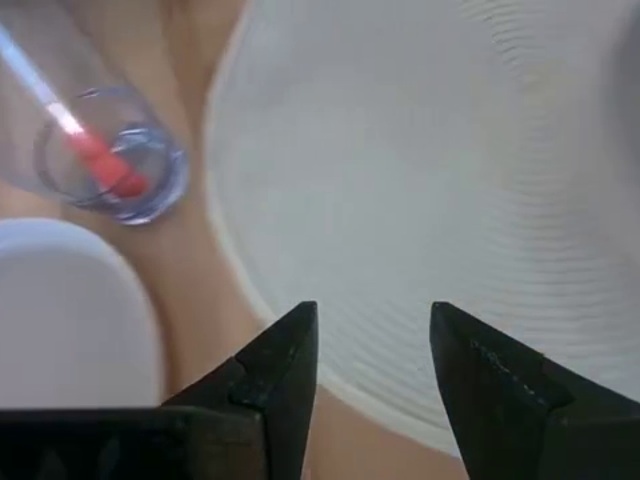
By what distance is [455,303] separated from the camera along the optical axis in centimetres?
20.1

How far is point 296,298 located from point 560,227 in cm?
13.2

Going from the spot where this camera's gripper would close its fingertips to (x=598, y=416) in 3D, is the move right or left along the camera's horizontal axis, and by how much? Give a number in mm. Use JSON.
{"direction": "right", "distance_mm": 22}

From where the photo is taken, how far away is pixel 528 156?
0.700 feet

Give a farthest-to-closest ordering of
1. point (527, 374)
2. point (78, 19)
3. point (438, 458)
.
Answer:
point (78, 19)
point (438, 458)
point (527, 374)

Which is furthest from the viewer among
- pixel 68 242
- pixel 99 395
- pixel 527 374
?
pixel 68 242

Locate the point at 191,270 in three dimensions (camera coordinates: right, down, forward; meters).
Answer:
(-0.069, 0.016, 0.235)

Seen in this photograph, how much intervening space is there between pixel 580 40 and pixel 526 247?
121mm

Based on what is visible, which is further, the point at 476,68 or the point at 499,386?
the point at 476,68

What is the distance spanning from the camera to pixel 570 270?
0.194 metres

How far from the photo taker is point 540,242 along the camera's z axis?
20.0cm

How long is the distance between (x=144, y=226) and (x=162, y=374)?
84 millimetres

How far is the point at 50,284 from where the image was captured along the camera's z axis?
251mm

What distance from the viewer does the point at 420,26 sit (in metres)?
0.250

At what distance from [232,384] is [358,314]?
0.485 feet

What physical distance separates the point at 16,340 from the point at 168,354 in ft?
0.308

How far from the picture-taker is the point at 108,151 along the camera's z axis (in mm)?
205

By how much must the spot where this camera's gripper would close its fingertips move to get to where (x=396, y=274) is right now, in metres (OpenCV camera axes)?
(0.023, -0.003, 0.101)

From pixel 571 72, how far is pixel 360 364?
0.186 metres

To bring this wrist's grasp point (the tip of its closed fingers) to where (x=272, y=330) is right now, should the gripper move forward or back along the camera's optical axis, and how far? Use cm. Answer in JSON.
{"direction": "back", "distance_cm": 2.2}

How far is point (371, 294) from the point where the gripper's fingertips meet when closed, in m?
0.102

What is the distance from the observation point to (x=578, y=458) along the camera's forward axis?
5.0 centimetres

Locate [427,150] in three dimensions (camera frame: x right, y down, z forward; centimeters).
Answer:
(5.7, -4.7, 22.6)

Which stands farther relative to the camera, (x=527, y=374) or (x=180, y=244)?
(x=180, y=244)

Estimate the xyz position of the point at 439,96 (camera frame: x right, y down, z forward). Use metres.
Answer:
(0.065, -0.078, 0.234)

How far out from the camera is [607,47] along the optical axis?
222mm

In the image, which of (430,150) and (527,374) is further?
(430,150)
